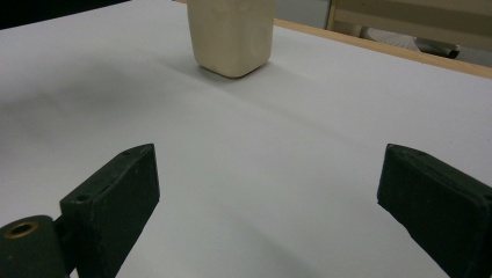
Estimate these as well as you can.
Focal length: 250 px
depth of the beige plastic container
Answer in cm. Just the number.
26.4
